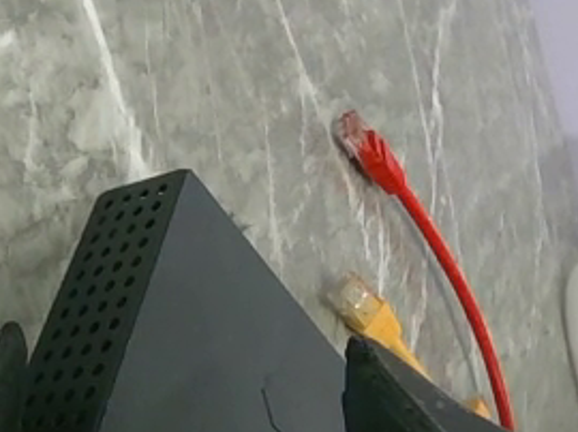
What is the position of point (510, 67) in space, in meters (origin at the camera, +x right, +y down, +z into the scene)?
(0.159, -0.107, 0.628)

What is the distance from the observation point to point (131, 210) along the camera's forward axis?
174 millimetres

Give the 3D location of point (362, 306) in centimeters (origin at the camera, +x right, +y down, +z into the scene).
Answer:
(2.4, 3.0, 27.9)

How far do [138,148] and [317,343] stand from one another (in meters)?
0.065

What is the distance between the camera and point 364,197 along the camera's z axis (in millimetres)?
330

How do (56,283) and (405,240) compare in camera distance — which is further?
(405,240)

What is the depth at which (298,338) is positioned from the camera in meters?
0.197

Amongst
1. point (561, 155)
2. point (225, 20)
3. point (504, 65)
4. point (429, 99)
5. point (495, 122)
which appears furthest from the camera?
point (561, 155)

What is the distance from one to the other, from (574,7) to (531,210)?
27.9cm

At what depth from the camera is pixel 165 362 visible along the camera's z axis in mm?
152

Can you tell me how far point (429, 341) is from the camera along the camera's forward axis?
36.0cm

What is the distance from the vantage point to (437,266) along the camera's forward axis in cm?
38.9

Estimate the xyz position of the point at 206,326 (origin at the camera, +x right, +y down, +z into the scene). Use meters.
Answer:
(-0.017, 0.022, 0.166)

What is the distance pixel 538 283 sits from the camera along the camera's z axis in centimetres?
56.3

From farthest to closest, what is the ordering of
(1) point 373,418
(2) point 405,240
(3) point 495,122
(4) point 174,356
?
(3) point 495,122 → (2) point 405,240 → (4) point 174,356 → (1) point 373,418

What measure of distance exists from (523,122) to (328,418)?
1.535 feet

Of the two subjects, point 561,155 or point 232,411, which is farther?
point 561,155

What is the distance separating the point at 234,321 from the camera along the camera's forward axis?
0.574 ft

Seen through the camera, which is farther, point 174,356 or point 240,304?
point 240,304

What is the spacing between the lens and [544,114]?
714 millimetres

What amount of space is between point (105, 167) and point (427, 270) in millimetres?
212

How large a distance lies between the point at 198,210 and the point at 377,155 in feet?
0.534
